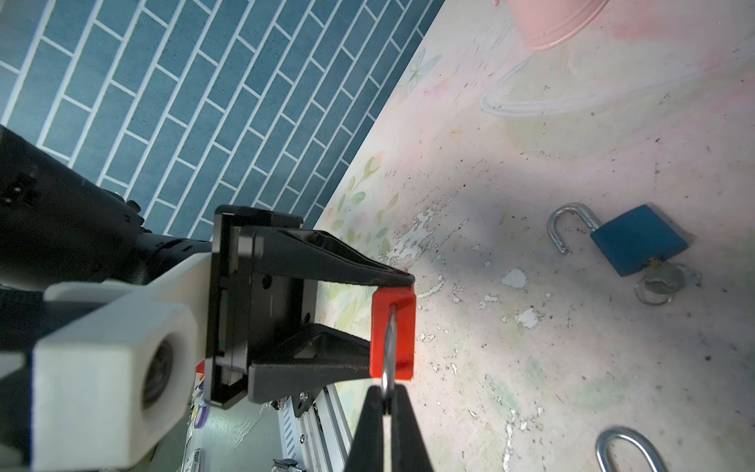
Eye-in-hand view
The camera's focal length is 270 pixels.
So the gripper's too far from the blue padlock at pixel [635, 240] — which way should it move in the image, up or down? up
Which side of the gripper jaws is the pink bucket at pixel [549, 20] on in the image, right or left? right
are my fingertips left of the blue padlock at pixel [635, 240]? yes
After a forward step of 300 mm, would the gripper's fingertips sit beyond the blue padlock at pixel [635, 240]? yes
